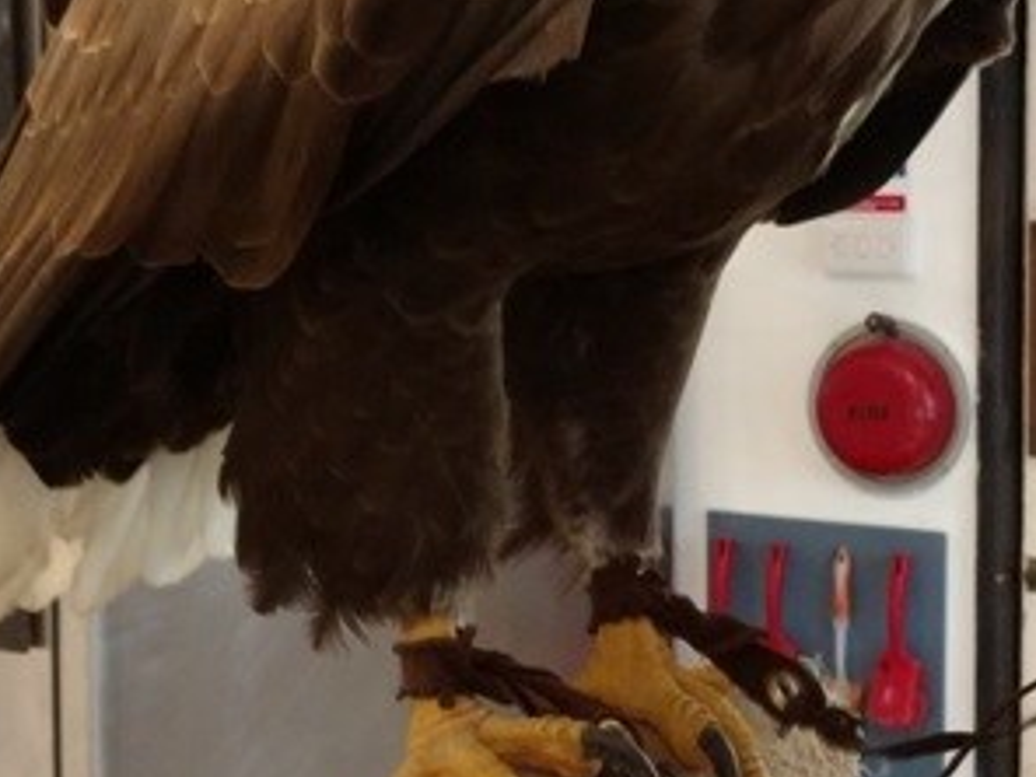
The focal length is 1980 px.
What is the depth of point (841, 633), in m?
2.75
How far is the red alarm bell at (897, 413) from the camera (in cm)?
269.3
